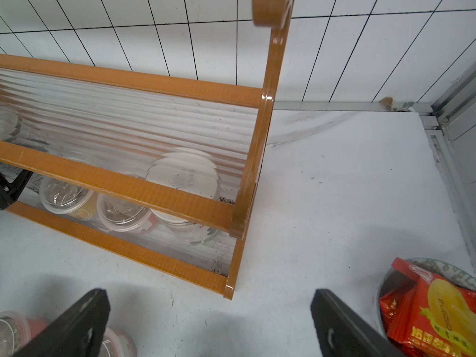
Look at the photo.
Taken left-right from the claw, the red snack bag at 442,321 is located 21.0 cm right.
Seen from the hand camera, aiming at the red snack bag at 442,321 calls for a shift down.
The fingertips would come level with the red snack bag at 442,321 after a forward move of 5.9 cm.
